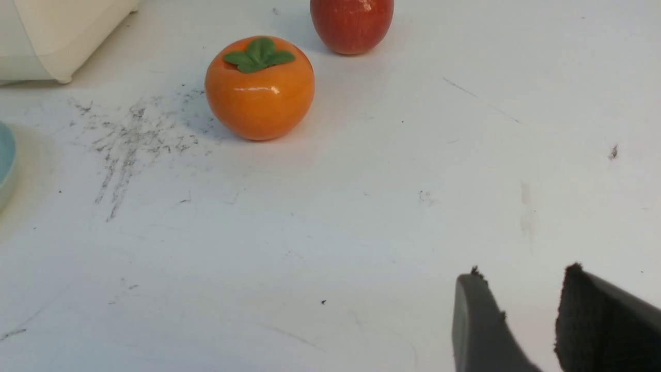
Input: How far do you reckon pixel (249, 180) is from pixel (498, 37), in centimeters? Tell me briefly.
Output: It's about 32.6 cm.
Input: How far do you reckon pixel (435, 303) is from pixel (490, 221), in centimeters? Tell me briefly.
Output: It's about 7.6 cm.
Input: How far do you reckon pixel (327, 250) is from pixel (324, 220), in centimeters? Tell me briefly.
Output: It's about 2.6 cm.
